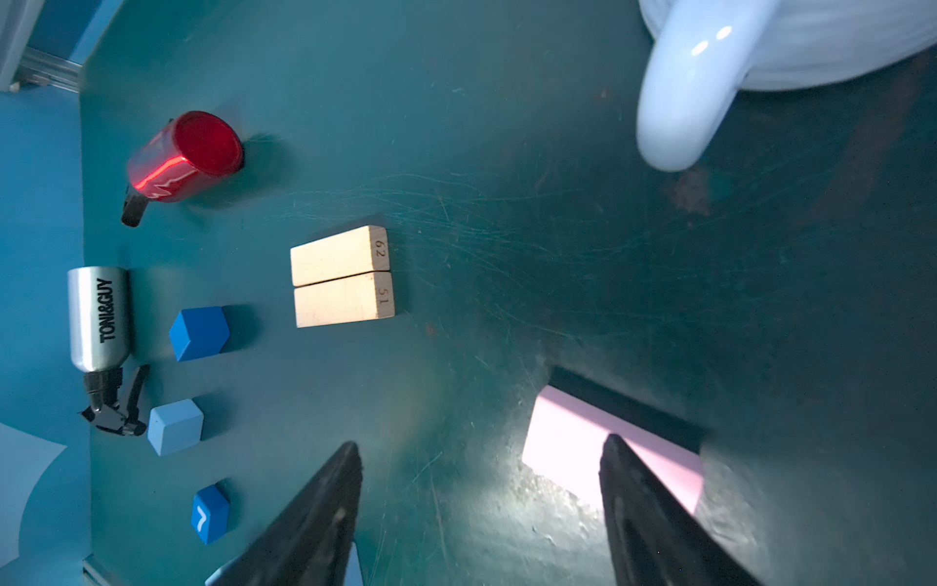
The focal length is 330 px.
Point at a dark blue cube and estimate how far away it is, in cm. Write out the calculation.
Pixel: (210, 505)
Edge pixels: (196, 493), (223, 534)
Size in the image = √((223 − 196)² + (534 − 493)²) = 49 px
True size ≈ 4.1 cm
Depth = focal length × true size ÷ size in the image = 330 × 4.1 ÷ 49 = 27.6 cm
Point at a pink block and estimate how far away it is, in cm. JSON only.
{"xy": [571, 428], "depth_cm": 13.1}
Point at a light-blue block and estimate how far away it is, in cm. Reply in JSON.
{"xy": [177, 420], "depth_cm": 29.9}
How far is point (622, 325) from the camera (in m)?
0.135
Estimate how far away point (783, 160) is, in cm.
11.1
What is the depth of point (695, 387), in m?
0.123
